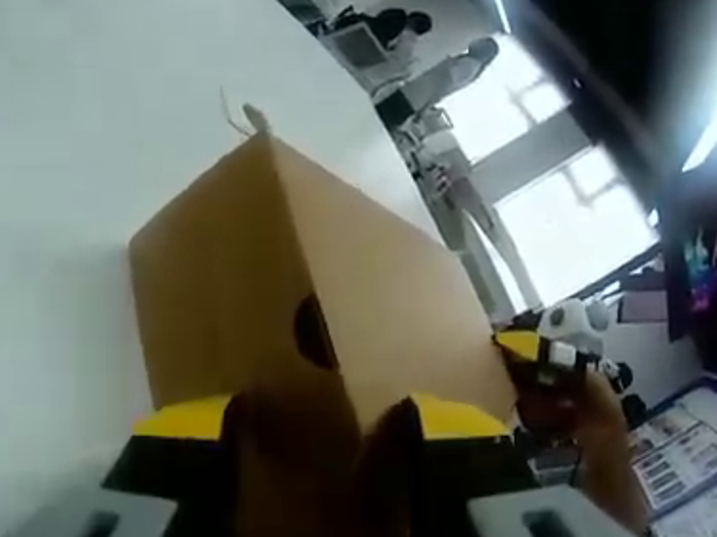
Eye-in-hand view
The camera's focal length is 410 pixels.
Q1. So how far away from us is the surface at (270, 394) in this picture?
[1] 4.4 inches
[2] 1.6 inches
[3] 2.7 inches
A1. [1]

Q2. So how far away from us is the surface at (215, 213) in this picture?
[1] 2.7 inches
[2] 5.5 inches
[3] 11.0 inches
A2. [2]

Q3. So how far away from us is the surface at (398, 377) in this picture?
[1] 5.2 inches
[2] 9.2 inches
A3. [1]

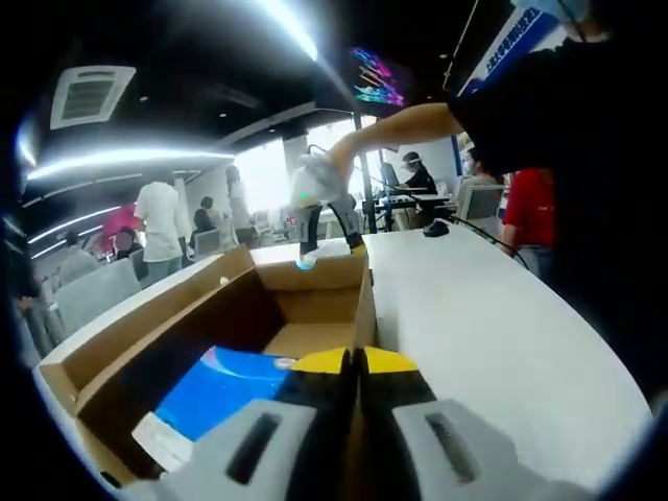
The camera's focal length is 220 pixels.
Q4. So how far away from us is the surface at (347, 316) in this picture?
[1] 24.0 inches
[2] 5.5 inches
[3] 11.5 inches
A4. [3]

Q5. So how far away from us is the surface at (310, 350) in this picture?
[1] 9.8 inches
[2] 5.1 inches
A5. [1]

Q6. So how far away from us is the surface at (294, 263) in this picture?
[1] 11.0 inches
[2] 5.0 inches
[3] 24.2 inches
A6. [1]

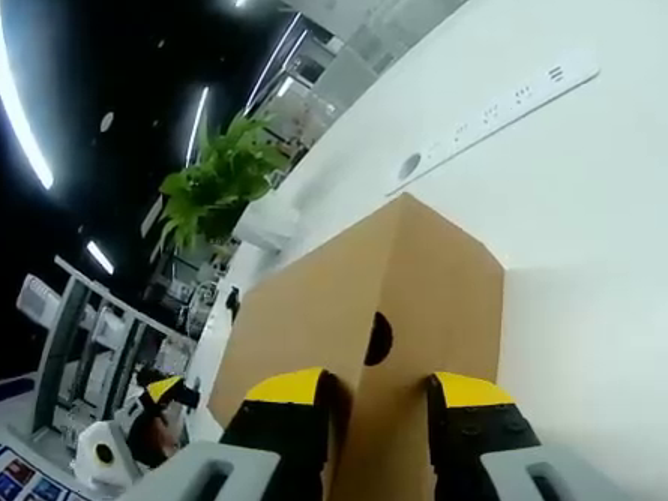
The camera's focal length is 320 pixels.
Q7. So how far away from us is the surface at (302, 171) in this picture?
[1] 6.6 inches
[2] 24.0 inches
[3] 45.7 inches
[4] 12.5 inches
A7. [3]

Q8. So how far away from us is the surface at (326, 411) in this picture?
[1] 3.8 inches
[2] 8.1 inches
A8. [1]

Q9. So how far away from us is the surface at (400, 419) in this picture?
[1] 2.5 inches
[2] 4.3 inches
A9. [2]

